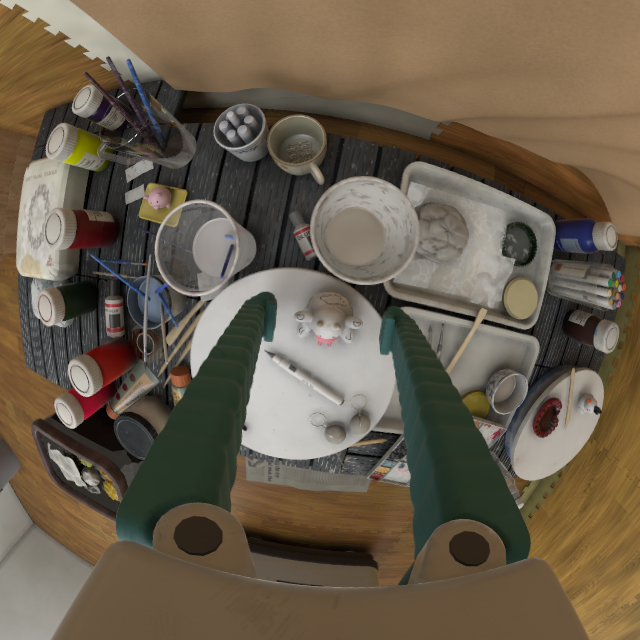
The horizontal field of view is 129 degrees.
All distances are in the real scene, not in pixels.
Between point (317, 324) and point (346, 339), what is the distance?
7.5 cm

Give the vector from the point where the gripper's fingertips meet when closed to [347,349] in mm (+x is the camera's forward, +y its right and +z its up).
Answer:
(64, 26, -36)

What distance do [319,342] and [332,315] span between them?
0.198 feet

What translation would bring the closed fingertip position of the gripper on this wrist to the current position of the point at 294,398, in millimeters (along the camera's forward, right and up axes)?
(83, -45, -108)

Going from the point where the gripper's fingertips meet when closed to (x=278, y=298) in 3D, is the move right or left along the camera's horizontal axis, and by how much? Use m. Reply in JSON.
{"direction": "left", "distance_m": 0.062}

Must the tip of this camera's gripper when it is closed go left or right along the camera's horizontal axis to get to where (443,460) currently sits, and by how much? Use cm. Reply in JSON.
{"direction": "right", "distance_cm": 2.9}

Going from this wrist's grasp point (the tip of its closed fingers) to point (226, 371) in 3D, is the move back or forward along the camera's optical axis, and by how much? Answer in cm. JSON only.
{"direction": "back", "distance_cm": 18.3}

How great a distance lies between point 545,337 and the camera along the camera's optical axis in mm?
415

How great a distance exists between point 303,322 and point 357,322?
6.4cm

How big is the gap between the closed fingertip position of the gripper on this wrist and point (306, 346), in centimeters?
7.7

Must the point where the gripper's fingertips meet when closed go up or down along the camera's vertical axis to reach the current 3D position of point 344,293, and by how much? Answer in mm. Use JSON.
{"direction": "up", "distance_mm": 35}

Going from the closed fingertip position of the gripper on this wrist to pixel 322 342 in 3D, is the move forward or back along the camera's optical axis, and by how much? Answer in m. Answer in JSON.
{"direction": "forward", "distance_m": 0.038}

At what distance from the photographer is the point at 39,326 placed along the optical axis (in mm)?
442

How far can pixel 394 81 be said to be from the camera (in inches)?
10.50

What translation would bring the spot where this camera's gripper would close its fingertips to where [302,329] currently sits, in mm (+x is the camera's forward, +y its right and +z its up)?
(43, -31, -10)

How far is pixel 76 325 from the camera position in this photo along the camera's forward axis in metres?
0.43

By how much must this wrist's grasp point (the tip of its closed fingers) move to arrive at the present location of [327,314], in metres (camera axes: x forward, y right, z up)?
(-0.011, -0.002, 0.007)

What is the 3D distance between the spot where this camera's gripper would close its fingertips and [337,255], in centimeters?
8.9

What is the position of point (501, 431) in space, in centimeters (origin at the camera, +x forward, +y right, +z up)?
(42.1, 33.2, -20.4)

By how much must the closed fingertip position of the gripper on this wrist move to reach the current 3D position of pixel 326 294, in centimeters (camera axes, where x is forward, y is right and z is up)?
(1.7, -0.2, 3.1)
